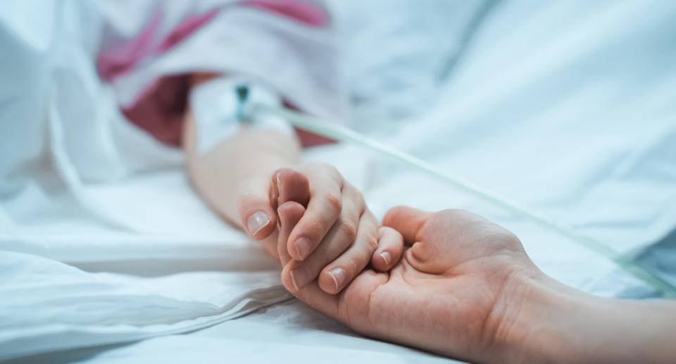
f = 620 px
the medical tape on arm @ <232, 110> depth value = 16 inches
